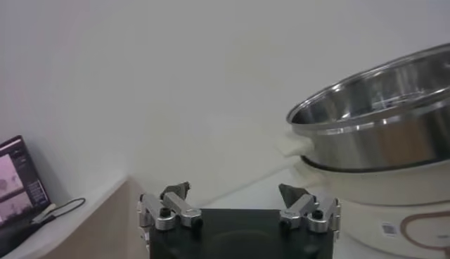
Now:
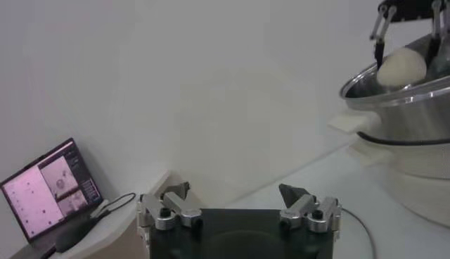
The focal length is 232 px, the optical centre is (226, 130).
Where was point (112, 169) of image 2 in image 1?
[65, 172]
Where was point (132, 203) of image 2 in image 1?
[81, 209]
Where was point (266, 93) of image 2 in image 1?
[228, 107]
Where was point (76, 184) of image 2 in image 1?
[21, 186]
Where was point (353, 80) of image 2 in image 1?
[300, 105]
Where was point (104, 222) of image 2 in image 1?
[47, 228]
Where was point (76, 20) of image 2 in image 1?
[36, 12]
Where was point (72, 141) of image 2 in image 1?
[20, 139]
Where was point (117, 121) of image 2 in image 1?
[75, 122]
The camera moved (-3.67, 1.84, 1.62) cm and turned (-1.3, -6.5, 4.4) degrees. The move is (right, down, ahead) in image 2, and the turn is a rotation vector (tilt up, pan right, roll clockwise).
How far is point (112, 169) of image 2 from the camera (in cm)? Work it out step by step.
Same point in image 1: (65, 172)
Lens distortion: small
Corrected for the turn = (65, 172) rotated by (1.3, 6.5, -4.4) degrees = (105, 174)
Disparity in x = 105 − 112 = -7 px, too small to triangulate
Depth ≈ 77.4 cm
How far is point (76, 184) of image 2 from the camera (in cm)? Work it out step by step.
Same point in image 1: (21, 186)
Lens distortion: small
Corrected for the turn = (21, 186) rotated by (1.3, 6.5, -4.4) degrees = (69, 189)
Disparity in x = 69 − 76 = -7 px, too small to triangulate
Depth ≈ 74.1 cm
